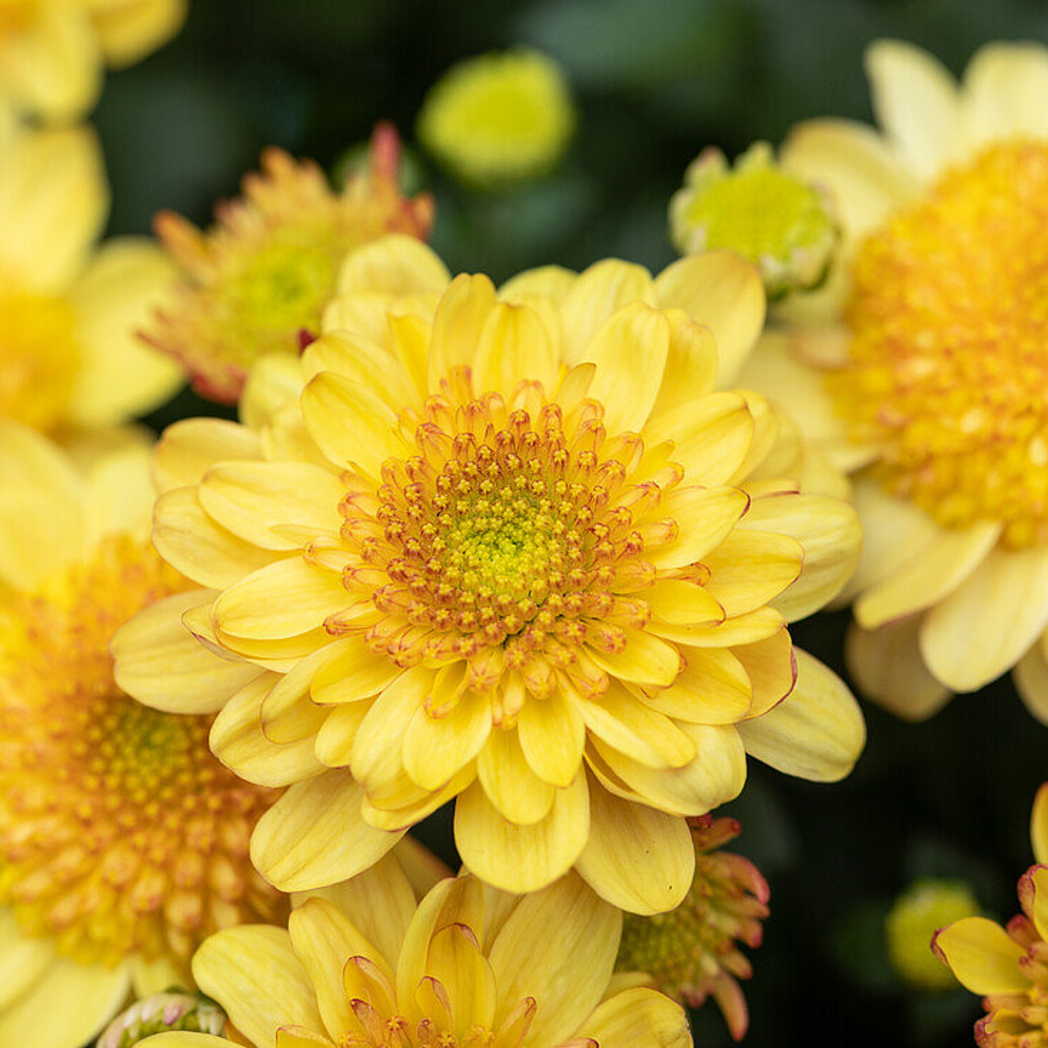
closer to camera (point 742,642 vs the flower center disc at 100,781):
point 742,642
far object the yellow chrysanthemum flower at 508,578 vs point 6,182:
point 6,182
estimated 3D distance, the flower center disc at 100,781 to the yellow chrysanthemum flower at 508,578:
3cm
estimated depth of point 143,3:
18cm
camera depth of the small yellow bud at 758,218:
15cm
point 779,95 depth from viewpoint:
18cm
Euclidean distance the small yellow bud at 758,218 to point 779,95:
4cm
